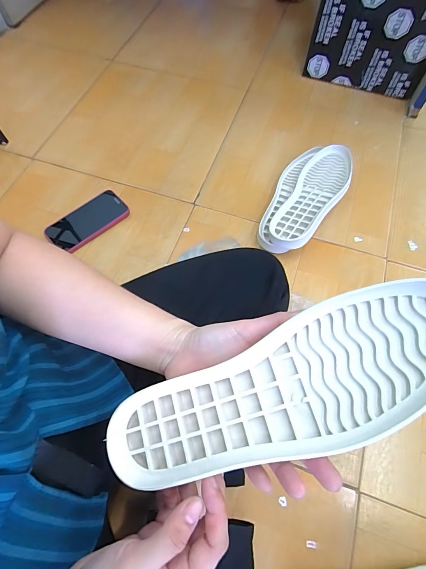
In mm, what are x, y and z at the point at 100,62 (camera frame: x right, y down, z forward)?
(-316, -624, 878)

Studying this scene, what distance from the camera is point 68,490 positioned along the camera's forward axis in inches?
11.68

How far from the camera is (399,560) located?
0.402m

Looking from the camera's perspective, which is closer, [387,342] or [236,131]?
[387,342]

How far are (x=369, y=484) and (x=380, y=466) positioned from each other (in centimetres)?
3.1

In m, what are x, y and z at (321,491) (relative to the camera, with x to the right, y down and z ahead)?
(0.152, 0.289, 0.437)

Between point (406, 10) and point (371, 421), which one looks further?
point (406, 10)

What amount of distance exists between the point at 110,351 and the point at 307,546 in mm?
376

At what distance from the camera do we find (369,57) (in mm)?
737

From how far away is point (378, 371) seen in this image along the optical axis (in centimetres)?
23.0

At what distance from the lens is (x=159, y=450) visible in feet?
0.895

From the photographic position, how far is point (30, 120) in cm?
78.2

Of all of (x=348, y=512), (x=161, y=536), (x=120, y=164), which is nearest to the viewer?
(x=161, y=536)

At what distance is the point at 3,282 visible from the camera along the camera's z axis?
0.909 ft

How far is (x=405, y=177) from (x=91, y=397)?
2.459 feet

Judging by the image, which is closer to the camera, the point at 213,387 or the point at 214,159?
the point at 213,387

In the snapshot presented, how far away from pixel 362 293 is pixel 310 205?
1.351 feet

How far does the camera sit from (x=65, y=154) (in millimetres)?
717

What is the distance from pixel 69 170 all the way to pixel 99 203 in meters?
0.132

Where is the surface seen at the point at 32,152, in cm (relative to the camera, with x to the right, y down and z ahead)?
(-41.8, -30.5, 72.2)

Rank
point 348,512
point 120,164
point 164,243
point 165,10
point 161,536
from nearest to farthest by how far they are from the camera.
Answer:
1. point 161,536
2. point 348,512
3. point 164,243
4. point 120,164
5. point 165,10

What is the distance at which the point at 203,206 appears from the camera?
0.657 m

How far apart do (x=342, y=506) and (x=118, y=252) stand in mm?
550
